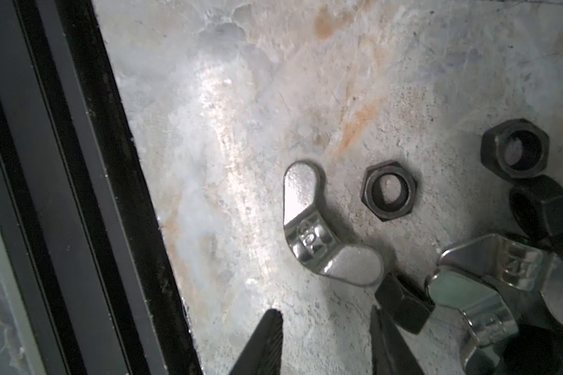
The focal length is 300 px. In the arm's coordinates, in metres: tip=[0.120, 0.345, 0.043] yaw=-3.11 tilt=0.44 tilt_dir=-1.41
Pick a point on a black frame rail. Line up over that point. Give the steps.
Black frame rail: at (42, 171)
Spot straight below the gripper: (323, 276)
Error right in the picture ≈ -0.128 m
Error up in the picture ≈ 0.043 m
Picture right, in the arm's axes = (cos(yaw), sin(yaw)) = (cos(-3.11), sin(-3.11)) = (-1.000, -0.032)
Picture up, in the arm's axes = (-sin(yaw), cos(yaw)) = (0.032, -1.000)
Move = error right × picture right + error up × picture up = -0.128 × (-1.000, -0.032) + 0.043 × (0.032, -1.000) = (0.129, -0.039) m
New position = tip + move = (0.120, 0.345) + (0.129, -0.039) = (0.249, 0.306) m
Length of the move = √(0.129² + (-0.039)²) = 0.135 m
Lined up already (within 0.02 m)? 0.135 ≥ 0.02, so no
